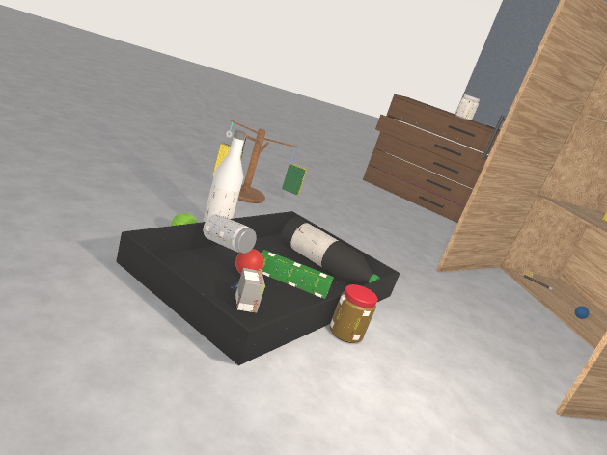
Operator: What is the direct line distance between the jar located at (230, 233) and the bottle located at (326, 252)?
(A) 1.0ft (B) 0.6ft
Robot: A
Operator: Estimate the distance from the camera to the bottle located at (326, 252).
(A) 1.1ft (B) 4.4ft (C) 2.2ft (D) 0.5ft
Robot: B
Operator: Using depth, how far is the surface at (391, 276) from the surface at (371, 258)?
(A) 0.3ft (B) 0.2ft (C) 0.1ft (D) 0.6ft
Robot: A
